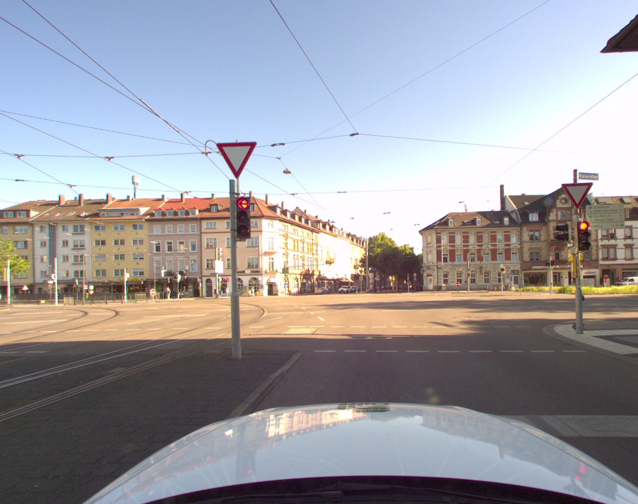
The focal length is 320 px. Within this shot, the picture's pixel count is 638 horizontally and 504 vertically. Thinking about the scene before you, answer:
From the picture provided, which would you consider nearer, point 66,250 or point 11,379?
point 11,379

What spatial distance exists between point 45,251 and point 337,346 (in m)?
77.1

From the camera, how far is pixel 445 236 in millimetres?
55628

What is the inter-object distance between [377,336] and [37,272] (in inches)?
3065

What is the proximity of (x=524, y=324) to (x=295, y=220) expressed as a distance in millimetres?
62830

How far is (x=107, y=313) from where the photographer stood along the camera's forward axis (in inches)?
811

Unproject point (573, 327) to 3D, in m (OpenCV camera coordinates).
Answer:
(7.97, 2.30, 8.88)

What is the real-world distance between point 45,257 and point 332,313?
71.4m

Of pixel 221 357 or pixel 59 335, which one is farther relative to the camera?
pixel 59 335

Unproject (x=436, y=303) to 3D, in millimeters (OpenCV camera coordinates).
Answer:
(8008, 3410, 20445)

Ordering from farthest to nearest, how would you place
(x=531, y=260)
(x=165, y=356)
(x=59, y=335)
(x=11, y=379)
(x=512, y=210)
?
(x=512, y=210)
(x=531, y=260)
(x=59, y=335)
(x=165, y=356)
(x=11, y=379)

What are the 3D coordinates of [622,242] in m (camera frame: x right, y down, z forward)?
(54.08, -1.92, 50.62)

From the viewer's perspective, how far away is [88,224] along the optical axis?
65.2m

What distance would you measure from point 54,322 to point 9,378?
41.1 feet

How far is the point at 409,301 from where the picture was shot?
74.4 feet

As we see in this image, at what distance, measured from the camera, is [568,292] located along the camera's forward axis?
26.8 metres

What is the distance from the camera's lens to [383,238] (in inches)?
2715

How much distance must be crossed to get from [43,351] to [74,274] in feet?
228

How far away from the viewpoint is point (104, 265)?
64.1 m

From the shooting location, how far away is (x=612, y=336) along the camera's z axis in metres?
7.15

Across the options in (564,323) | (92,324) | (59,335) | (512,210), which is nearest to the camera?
(564,323)

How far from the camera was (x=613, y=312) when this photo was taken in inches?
490

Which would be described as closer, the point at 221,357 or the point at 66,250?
the point at 221,357
